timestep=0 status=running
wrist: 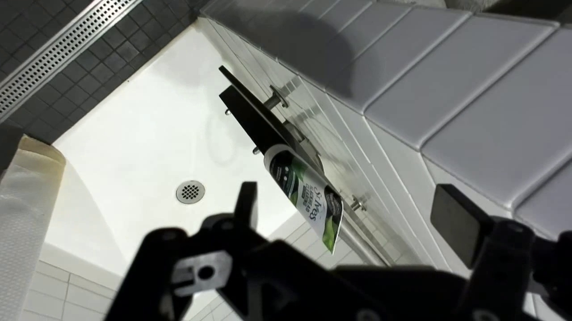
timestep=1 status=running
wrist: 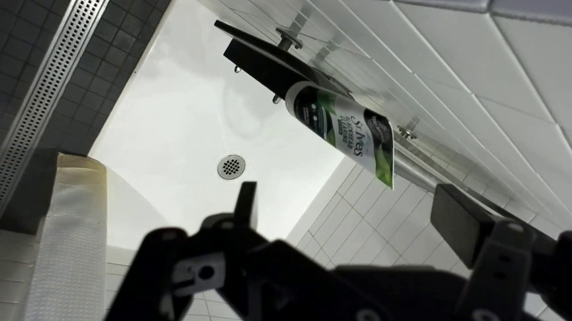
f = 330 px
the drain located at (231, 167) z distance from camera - 1.36 meters
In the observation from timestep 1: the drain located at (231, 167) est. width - 0.12 meters
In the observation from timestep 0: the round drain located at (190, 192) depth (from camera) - 1.38 meters
